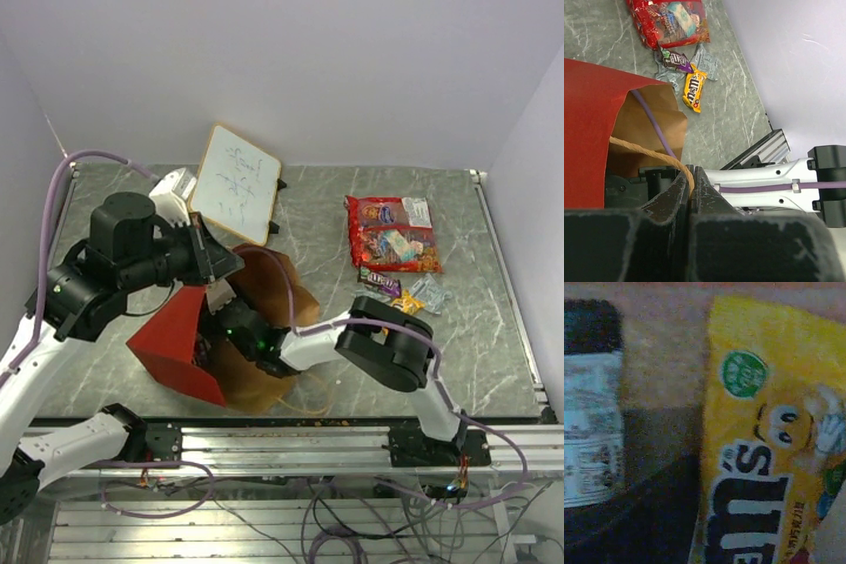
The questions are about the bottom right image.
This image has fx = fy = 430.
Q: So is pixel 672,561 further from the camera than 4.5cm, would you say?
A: yes
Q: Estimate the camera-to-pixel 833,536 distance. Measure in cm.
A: 16.1cm
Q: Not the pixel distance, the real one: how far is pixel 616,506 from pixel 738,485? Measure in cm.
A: 3.6cm
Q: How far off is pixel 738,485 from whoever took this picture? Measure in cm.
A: 12.2cm
